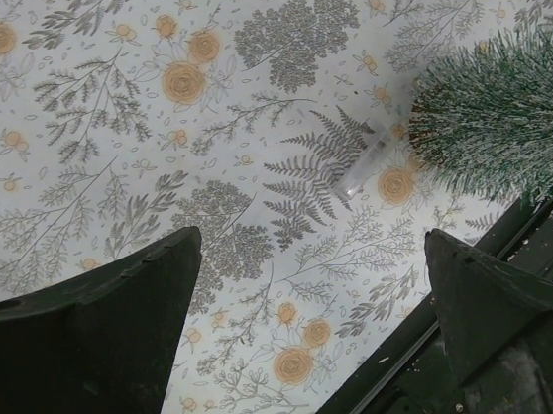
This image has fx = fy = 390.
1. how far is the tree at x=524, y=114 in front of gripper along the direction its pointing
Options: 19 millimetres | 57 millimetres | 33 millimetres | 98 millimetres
98 millimetres
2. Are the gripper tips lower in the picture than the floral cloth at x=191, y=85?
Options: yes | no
yes
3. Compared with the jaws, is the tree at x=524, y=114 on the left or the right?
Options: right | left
right
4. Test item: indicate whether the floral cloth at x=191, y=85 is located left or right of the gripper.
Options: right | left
left
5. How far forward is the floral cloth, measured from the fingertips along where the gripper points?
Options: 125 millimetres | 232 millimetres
232 millimetres
